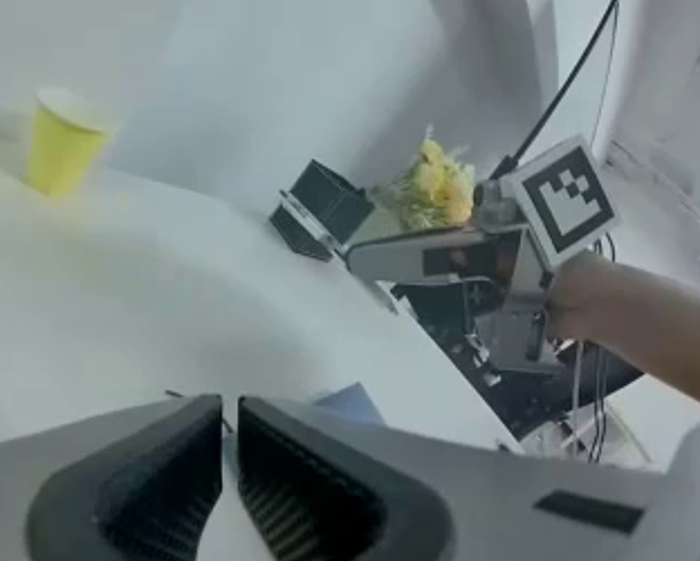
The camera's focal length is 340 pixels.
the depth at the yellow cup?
17.5 centimetres from the camera.
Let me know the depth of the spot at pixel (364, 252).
About 26.3 centimetres.
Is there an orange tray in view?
nope
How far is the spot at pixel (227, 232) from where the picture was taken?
Close to 39.2 centimetres.
